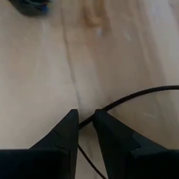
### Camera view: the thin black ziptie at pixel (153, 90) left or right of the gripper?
right

